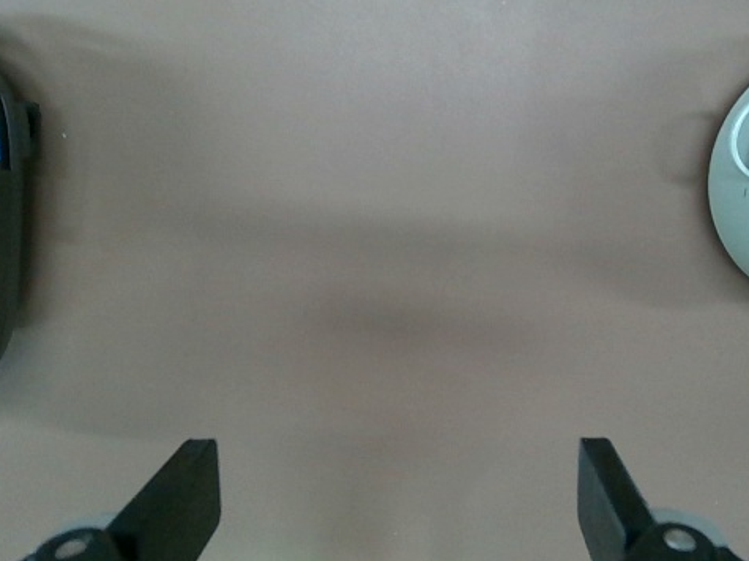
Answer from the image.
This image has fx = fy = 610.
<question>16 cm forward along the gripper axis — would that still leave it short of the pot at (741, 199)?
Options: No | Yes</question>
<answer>Yes</answer>
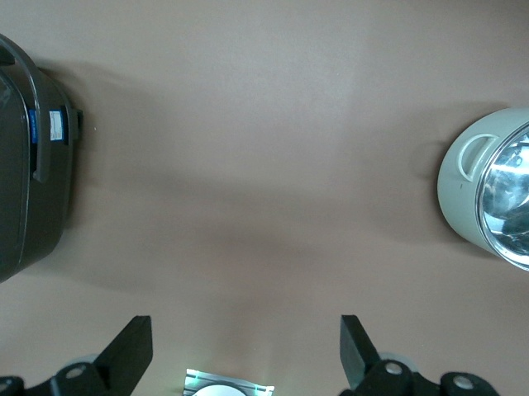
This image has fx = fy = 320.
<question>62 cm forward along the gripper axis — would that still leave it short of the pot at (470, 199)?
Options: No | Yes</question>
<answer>No</answer>
